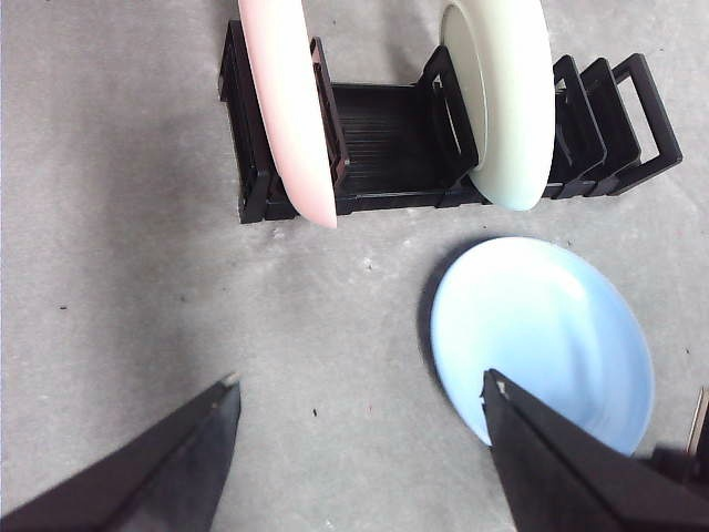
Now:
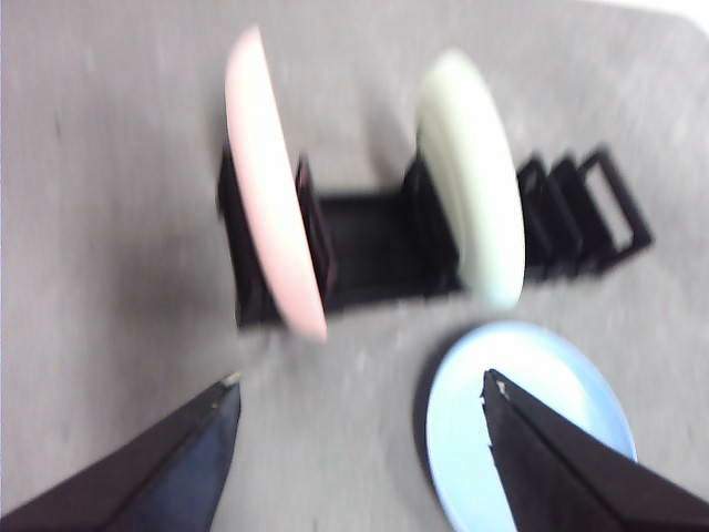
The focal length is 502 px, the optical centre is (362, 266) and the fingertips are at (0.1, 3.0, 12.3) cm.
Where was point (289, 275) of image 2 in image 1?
[304, 175]
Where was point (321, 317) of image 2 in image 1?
[334, 219]
